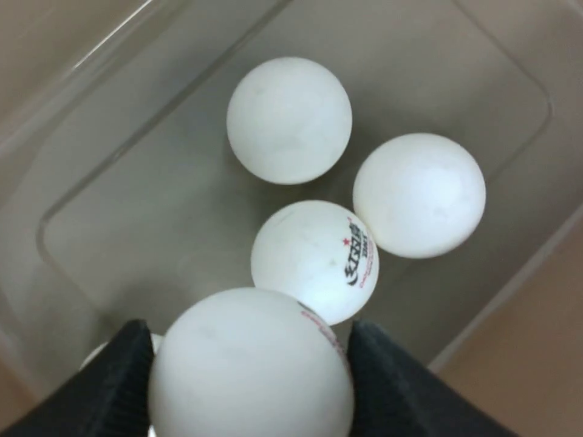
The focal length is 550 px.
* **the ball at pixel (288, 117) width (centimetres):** 3.6
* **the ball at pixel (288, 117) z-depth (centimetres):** 15.1
